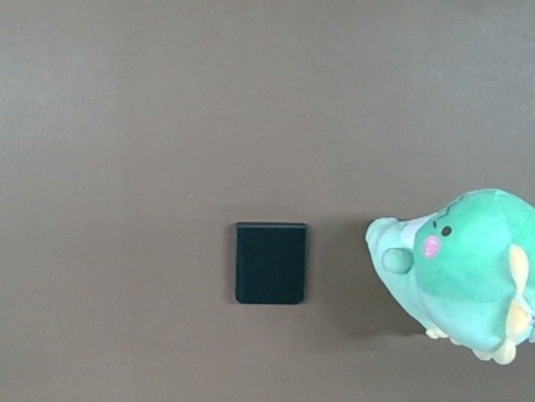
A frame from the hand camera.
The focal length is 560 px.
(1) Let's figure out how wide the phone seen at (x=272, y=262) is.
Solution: 7.4 cm
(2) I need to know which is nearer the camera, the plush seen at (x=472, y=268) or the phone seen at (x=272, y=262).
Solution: the plush
